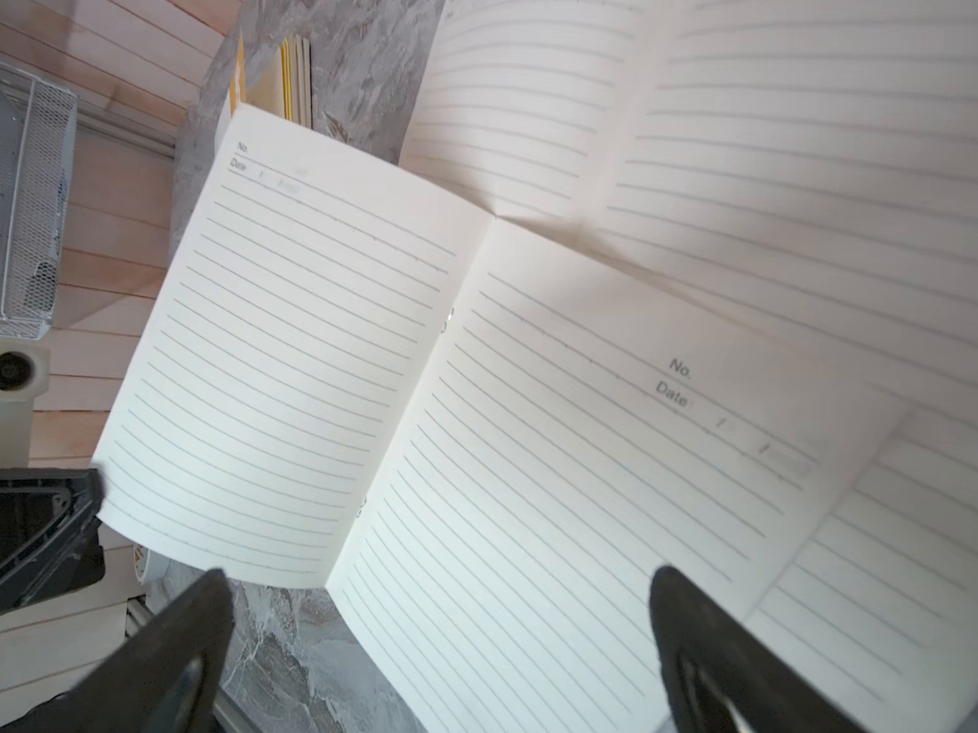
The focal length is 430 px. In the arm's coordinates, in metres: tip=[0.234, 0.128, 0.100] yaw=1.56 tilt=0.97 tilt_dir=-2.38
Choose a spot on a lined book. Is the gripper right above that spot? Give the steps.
Lined book: pixel (444, 416)
Where the gripper would land: (625, 529)
Offset right in the image ~ -0.087 m
Offset up in the image ~ 0.039 m
Image right, in the arm's axes = (cos(yaw), sin(yaw)) = (cos(1.56), sin(1.56)) = (0.011, 1.000)
Image up, in the arm's axes = (-sin(yaw), cos(yaw)) = (-1.000, 0.011)
Move = offset right * image right + offset up * image up = -0.087 * (0.011, 1.000) + 0.039 * (-1.000, 0.011) = (-0.040, -0.087) m
New position = tip + move = (0.234, 0.128) + (-0.040, -0.087) = (0.194, 0.041) m
Length of the move = sqrt((-0.040)**2 + (-0.087)**2) = 0.096 m
Lined up (within 0.02 m)? 0.096 >= 0.02, so no
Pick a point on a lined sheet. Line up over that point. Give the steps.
Lined sheet: pixel (316, 272)
Where the gripper would land: (625, 529)
Offset right in the image ~ -0.107 m
Offset up in the image ~ 0.101 m
Image right, in the arm's axes = (cos(yaw), sin(yaw)) = (cos(1.56), sin(1.56)) = (0.011, 1.000)
Image up, in the arm's axes = (-sin(yaw), cos(yaw)) = (-1.000, 0.011)
Move = offset right * image right + offset up * image up = -0.107 * (0.011, 1.000) + 0.101 * (-1.000, 0.011) = (-0.102, -0.106) m
New position = tip + move = (0.234, 0.128) + (-0.102, -0.106) = (0.132, 0.022) m
Length of the move = sqrt((-0.102)**2 + (-0.106)**2) = 0.147 m
Lined up already (within 0.02 m)? 0.147 >= 0.02, so no
